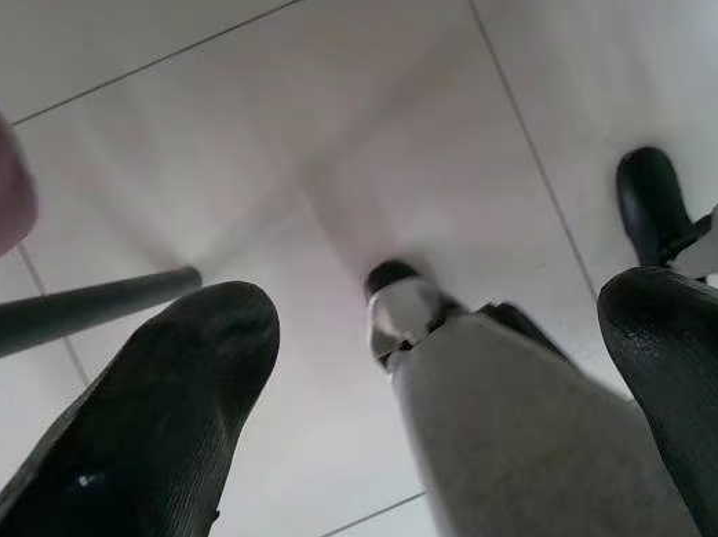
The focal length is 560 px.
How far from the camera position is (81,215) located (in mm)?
627

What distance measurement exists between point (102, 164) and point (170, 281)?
174 mm

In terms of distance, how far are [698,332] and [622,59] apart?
2.067 feet

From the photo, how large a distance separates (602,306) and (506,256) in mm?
543

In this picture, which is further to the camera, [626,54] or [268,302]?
[626,54]

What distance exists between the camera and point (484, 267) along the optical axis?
24.89 inches

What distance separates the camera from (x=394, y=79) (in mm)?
605

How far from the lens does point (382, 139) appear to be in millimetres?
614

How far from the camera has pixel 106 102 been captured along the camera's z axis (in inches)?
24.15

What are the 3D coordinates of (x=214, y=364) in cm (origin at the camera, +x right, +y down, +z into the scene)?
(-2.0, 1.3, 7.9)

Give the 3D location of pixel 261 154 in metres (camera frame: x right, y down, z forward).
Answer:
(-0.106, -0.124, 0.616)

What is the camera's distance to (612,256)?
24.70 inches

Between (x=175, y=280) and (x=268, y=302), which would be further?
(x=175, y=280)

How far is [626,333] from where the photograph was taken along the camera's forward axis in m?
0.090

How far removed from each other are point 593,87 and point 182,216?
0.477 metres

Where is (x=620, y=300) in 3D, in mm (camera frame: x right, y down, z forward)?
(45, 6, 94)

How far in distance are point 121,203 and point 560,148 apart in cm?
48.8

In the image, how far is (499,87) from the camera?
0.605 metres

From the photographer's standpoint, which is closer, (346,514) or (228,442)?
(228,442)

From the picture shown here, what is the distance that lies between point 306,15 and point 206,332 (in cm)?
59.0

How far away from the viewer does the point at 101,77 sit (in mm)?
610
